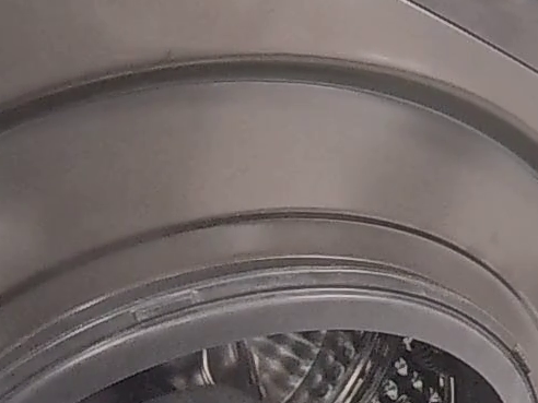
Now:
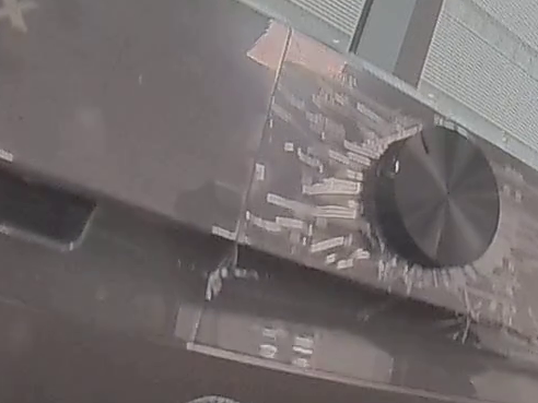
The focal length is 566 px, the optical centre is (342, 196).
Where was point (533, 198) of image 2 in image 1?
out of view
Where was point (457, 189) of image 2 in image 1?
out of view
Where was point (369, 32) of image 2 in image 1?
out of view
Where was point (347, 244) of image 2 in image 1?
out of view
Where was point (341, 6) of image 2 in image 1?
out of view
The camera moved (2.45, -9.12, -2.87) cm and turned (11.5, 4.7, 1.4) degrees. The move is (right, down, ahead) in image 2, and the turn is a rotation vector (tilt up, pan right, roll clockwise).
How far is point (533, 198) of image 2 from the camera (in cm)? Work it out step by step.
Same point in image 1: out of view, so can't triangulate
Depth ~ 28.4 cm
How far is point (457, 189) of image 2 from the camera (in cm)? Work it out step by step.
Same point in image 1: out of view, so can't triangulate
Depth ~ 23.2 cm
